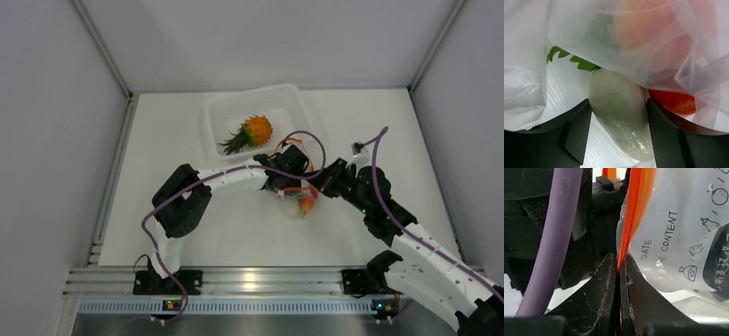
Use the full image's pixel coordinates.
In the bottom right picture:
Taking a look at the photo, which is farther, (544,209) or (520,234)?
(520,234)

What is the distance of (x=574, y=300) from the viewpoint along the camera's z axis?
9.1cm

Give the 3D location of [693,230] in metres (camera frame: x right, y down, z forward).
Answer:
(0.042, -0.012, 0.166)

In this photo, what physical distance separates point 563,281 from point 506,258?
0.043m

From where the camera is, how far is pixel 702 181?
161 mm

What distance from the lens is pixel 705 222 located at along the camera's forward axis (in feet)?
0.540

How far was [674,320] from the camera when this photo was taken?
0.076 metres

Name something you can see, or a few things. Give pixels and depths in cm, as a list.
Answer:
- zip-top bag [705, 207]: 16.3 cm

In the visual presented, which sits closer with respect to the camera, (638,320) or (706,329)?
(706,329)

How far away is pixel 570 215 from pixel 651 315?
40 millimetres

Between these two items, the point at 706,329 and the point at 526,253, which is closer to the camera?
the point at 706,329

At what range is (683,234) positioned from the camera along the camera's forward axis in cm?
16.6

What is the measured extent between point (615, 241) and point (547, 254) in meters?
0.089

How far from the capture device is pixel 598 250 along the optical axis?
18.7 cm

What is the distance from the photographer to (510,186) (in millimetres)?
112

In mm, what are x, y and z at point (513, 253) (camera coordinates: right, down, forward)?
(-52, 0, 157)

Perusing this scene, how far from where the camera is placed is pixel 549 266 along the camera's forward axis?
0.101m

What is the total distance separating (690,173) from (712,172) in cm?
1.2
